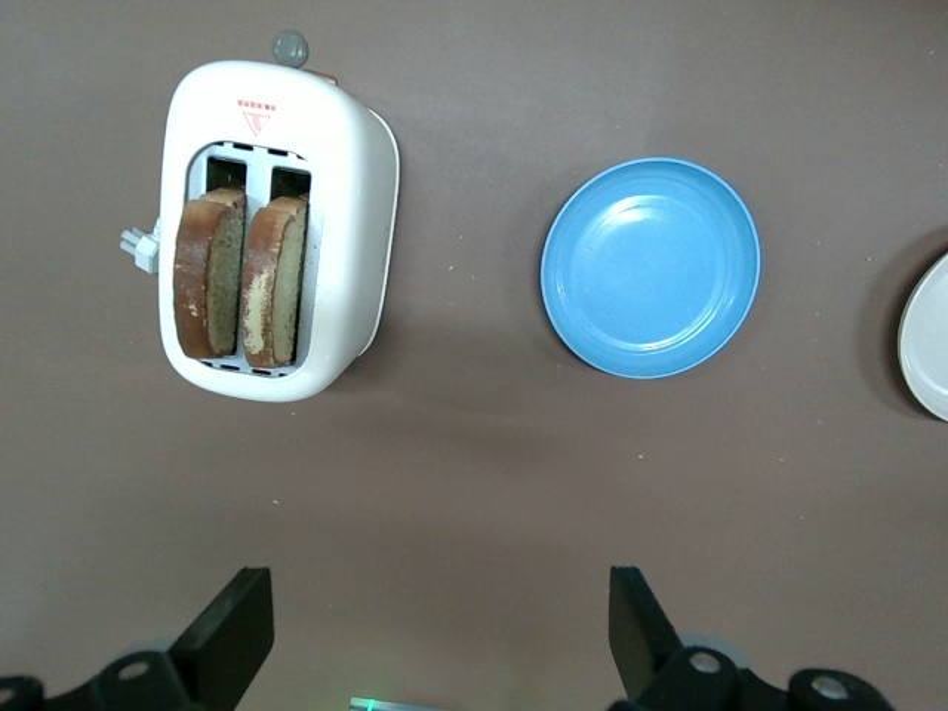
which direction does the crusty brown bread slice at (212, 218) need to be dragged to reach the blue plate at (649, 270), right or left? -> right
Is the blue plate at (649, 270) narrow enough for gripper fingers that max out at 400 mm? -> Yes.
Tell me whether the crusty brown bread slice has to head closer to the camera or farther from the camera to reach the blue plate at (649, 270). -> farther
